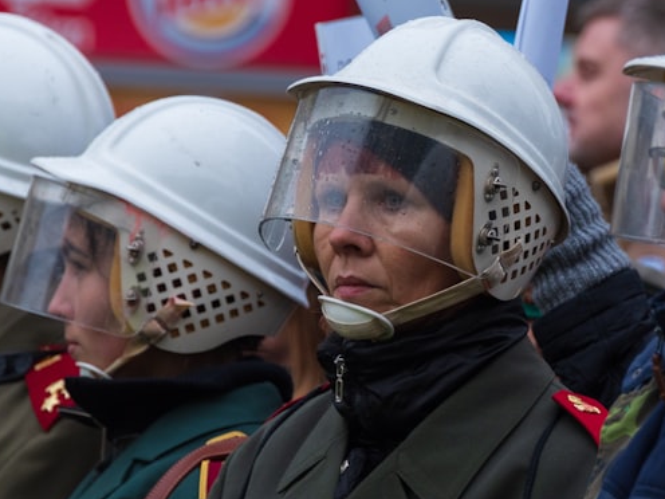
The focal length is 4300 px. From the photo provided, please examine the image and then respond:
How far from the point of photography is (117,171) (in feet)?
26.8

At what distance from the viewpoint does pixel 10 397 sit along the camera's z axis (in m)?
8.64

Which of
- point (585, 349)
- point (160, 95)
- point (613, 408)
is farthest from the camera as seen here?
point (160, 95)

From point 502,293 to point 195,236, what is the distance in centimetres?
134

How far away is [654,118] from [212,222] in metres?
2.24

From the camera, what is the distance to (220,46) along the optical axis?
20.8 meters

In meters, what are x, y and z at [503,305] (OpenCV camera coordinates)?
(0.27, 0.09, 6.88)

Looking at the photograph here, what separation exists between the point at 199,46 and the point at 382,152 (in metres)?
14.2

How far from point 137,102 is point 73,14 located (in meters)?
0.75

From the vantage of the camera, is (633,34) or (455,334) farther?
(633,34)

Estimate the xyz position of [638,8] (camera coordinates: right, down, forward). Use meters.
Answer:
(0.79, -0.62, 11.11)

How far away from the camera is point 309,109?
7005mm

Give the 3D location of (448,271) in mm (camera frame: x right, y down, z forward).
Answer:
(181, 35, 6725)

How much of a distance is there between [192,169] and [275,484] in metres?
1.37

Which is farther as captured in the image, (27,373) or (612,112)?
(612,112)

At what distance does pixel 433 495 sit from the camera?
638cm

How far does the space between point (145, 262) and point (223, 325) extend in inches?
8.2

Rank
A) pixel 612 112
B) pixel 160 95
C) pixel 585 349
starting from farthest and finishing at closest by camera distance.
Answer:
pixel 160 95
pixel 612 112
pixel 585 349

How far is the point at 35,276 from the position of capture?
825cm

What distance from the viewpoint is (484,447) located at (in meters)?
6.48

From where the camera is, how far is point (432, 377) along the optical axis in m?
6.61

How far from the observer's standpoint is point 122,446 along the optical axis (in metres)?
7.95
